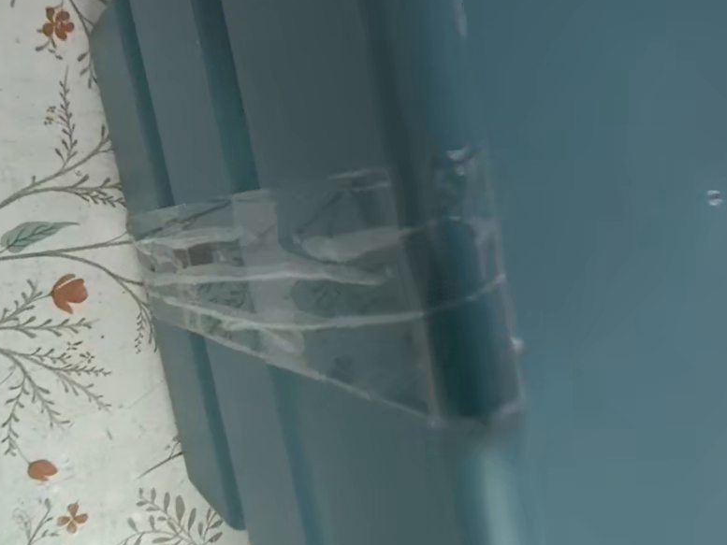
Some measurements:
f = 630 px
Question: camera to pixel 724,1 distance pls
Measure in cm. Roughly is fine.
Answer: 16

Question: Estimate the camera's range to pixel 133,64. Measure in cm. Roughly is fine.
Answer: 23

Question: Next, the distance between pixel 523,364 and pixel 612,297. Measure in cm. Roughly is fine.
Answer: 3

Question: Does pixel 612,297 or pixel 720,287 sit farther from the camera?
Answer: pixel 720,287

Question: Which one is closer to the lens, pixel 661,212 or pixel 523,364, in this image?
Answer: pixel 523,364

